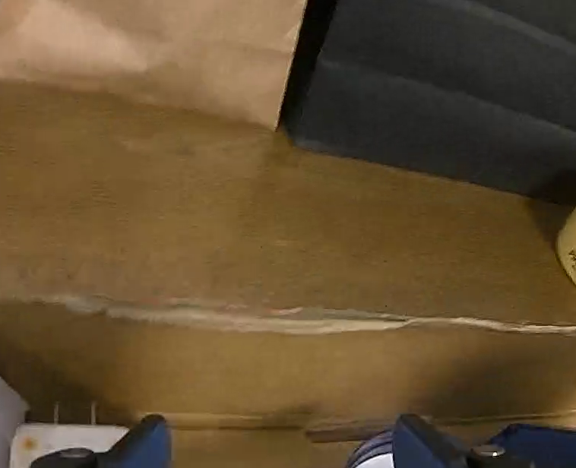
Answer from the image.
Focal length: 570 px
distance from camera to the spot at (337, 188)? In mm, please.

350 millimeters or so.

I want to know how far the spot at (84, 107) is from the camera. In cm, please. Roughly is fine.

I'd say 34 centimeters.

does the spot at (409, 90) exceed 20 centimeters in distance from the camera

yes

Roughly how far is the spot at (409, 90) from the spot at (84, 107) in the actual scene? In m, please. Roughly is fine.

Roughly 0.21 meters in a straight line.

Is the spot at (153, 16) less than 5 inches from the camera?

no

